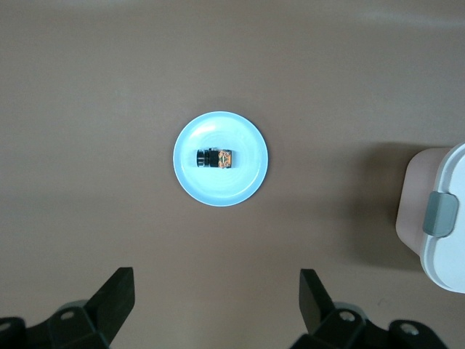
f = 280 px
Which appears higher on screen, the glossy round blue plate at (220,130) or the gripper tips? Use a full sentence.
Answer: The glossy round blue plate at (220,130) is higher in the camera image.
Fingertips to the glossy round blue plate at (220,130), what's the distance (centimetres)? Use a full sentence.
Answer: Distance from the claw tips to the glossy round blue plate at (220,130) is estimated at 41.7 cm.
